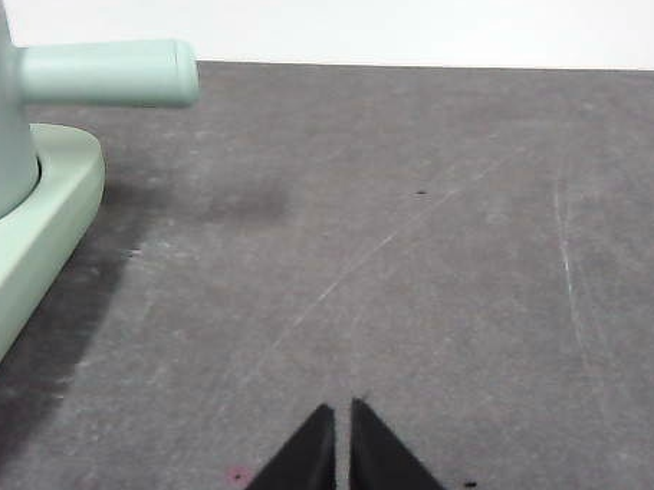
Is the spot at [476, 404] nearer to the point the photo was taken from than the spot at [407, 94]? Yep
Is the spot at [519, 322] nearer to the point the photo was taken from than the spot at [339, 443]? Nope
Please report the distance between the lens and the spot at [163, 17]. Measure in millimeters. 682
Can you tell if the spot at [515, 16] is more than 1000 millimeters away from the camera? Nope
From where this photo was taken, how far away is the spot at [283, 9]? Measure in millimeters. 673
